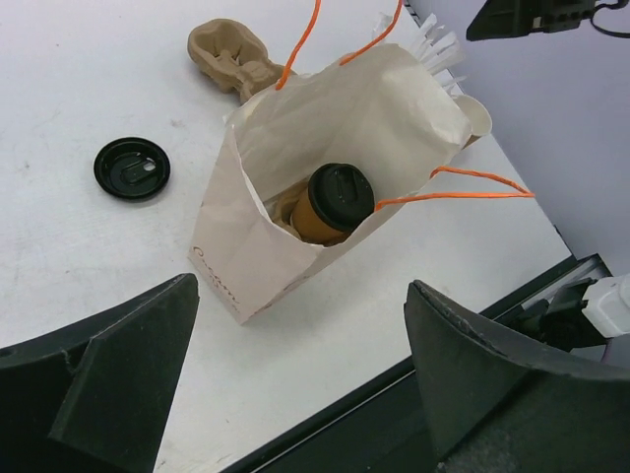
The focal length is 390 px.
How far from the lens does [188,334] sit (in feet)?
0.464

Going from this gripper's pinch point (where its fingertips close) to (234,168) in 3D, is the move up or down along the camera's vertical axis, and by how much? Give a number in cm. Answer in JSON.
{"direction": "up", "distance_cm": 7.1}

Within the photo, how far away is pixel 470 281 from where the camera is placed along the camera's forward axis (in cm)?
63.5

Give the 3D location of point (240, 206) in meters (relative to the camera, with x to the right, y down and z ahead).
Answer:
(-0.058, -0.028, 0.310)

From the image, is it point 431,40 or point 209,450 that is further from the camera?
point 431,40

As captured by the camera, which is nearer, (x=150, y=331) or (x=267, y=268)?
(x=150, y=331)

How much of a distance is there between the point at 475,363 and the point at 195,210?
18.98 inches

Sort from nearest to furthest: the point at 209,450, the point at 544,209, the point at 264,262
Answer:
the point at 264,262
the point at 209,450
the point at 544,209

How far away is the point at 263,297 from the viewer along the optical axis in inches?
15.03

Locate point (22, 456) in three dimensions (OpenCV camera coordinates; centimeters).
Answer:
(-5.0, 3.7, 6.6)

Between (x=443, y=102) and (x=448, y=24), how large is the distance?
0.669 meters

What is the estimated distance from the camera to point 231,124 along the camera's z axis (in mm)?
287

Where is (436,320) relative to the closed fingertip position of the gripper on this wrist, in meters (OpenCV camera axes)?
(0.040, 0.005, -0.040)

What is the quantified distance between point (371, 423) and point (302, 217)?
275 mm

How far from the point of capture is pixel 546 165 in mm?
788

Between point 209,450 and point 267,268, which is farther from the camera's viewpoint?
point 209,450

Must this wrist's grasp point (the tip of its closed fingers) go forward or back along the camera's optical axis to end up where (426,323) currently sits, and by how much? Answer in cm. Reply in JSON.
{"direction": "back", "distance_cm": 3.0}

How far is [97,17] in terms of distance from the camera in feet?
1.923

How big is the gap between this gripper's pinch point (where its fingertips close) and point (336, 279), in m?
0.406

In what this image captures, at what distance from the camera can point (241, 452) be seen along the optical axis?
427mm

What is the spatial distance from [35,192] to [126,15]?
33.7 cm

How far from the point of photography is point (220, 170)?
1.010 feet

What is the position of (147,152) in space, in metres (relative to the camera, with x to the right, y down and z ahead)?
(-0.221, -0.118, 0.514)

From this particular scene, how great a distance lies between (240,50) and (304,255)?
460mm

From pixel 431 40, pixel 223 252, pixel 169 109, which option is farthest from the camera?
pixel 169 109

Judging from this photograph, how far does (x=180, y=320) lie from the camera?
0.435ft

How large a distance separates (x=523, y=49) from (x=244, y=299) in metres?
0.753
